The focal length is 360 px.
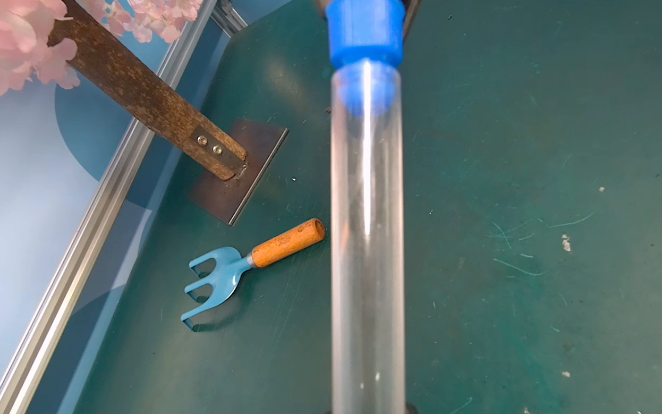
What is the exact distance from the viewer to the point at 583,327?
7.83 inches

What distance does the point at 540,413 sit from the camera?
7.65 inches

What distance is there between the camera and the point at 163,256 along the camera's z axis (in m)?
0.509

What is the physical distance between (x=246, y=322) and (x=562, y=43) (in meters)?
0.377

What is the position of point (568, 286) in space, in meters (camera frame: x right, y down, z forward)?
(0.151, 0.047, 0.212)

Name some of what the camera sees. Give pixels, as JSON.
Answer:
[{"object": "clear test tube", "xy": [366, 254]}, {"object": "blue stopper", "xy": [364, 32]}]

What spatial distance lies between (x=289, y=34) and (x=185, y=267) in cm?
37.0

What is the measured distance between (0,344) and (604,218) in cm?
61.1

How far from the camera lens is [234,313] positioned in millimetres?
379

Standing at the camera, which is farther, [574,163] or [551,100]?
[551,100]

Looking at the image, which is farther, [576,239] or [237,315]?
[237,315]

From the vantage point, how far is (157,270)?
50.4 cm

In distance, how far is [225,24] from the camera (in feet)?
2.242

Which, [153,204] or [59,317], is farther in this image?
[153,204]

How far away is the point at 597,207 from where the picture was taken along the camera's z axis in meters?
0.221

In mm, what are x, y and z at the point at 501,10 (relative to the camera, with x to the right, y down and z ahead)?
(173, -184, 346)

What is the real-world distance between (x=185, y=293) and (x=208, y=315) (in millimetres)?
60

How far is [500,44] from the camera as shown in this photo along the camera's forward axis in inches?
12.91
